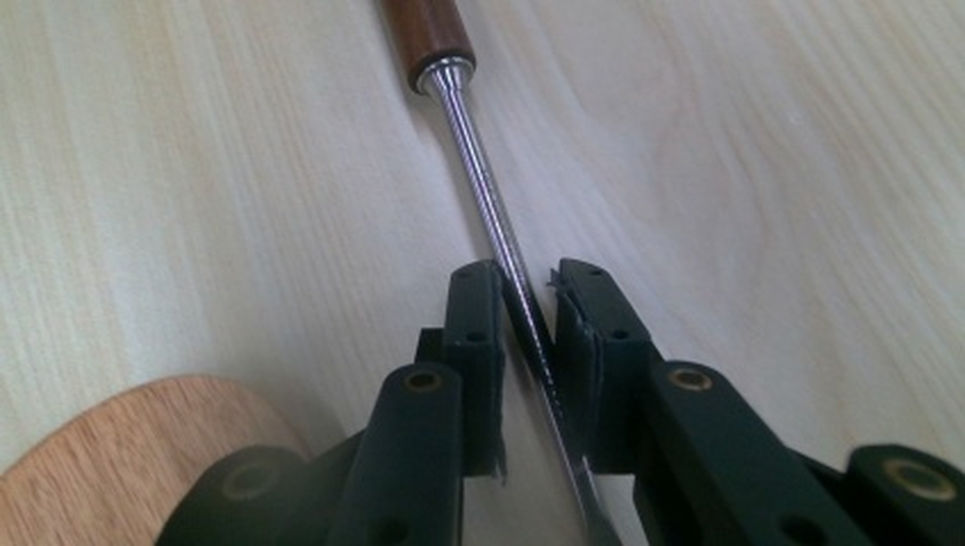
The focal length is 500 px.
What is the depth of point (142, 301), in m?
0.115
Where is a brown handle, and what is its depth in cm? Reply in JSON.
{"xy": [424, 28], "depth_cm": 10.0}
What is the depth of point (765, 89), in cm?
12.7
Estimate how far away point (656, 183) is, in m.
0.122
